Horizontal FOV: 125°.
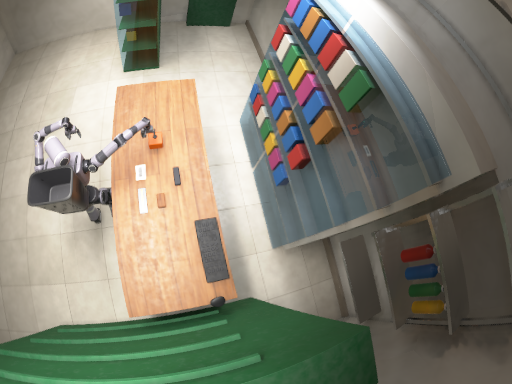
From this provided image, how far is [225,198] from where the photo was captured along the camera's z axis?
2.883m

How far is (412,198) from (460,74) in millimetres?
1008

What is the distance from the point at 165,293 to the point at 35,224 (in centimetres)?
217.2

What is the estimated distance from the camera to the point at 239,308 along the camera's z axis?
1997 mm

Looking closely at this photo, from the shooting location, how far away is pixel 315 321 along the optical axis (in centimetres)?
110.5

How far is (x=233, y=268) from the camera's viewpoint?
2614 mm

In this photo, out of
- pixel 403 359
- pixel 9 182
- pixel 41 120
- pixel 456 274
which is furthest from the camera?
pixel 41 120

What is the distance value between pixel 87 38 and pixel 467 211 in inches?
246.65

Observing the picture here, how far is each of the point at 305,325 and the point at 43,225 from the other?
3096 mm

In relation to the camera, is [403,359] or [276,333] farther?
[403,359]

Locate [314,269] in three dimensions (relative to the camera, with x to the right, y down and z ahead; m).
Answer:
(0.765, 1.014, 2.882)

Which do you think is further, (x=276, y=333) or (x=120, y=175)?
(x=120, y=175)

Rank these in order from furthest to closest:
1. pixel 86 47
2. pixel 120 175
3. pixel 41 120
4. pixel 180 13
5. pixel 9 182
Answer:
pixel 180 13
pixel 86 47
pixel 41 120
pixel 9 182
pixel 120 175

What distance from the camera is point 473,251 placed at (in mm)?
1164

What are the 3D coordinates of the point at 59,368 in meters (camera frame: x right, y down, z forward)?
(-1.004, 0.902, 0.639)

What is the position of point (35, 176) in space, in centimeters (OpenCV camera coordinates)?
(-150.1, -10.6, 108.8)

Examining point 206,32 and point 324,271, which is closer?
point 324,271

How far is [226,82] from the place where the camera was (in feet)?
11.677

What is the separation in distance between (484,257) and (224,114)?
11.459ft

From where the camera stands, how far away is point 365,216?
1.494 m

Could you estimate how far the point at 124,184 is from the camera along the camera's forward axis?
1795 mm

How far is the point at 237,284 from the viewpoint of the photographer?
256.1 cm

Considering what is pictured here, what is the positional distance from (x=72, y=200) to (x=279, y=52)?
2060 millimetres
